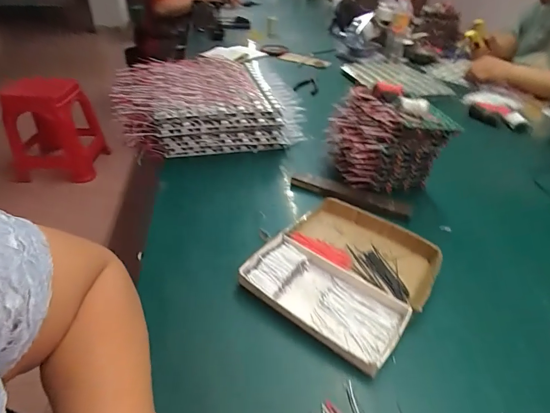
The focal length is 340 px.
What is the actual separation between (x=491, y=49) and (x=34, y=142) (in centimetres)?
227.6

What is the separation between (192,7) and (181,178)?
1479 millimetres

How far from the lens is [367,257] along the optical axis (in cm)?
46.2

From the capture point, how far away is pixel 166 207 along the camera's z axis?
550 mm

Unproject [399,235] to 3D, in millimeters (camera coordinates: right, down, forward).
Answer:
(175, 41, 479)

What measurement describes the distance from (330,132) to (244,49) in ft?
2.692

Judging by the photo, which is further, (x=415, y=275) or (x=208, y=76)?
(x=208, y=76)

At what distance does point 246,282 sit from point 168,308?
106 mm

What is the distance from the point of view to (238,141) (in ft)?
2.215

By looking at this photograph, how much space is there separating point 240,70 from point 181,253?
19.52 inches

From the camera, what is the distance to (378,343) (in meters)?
0.368

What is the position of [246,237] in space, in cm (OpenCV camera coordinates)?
(-4.1, 4.5, 49.8)

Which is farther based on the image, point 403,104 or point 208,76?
point 208,76

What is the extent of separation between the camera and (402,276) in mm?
441

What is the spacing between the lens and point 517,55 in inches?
45.47

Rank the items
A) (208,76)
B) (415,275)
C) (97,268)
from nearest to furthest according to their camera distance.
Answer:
(97,268) < (415,275) < (208,76)

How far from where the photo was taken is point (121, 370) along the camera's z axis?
0.851 ft

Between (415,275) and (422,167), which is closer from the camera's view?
(415,275)

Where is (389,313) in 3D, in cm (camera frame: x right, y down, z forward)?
(13.2, 12.3, 39.3)

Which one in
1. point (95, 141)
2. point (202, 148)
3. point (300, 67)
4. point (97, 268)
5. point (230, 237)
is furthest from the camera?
point (95, 141)

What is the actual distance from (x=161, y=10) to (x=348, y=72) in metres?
1.279

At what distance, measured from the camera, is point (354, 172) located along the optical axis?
0.578 metres

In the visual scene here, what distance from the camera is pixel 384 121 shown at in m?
0.506
